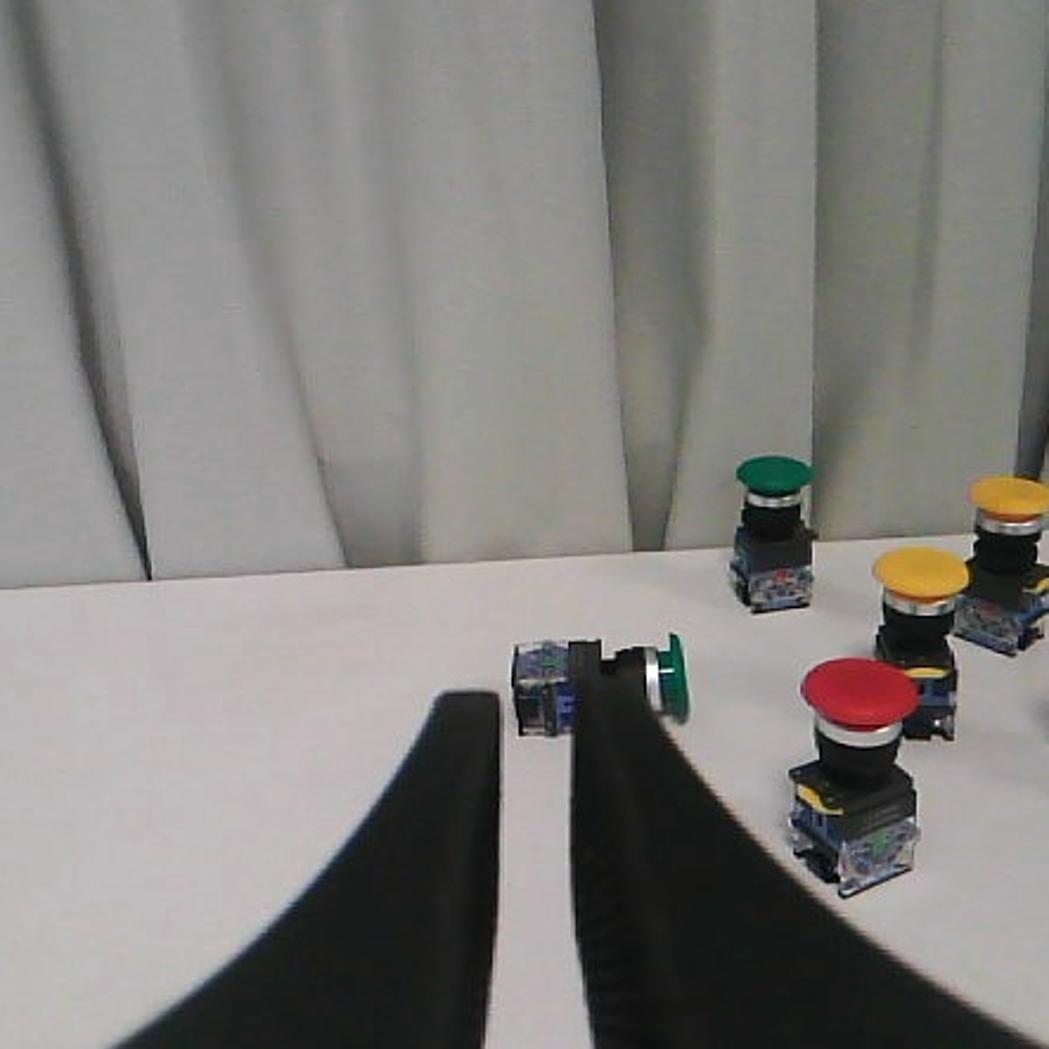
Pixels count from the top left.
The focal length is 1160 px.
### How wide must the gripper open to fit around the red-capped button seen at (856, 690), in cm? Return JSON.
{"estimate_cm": 3.8}

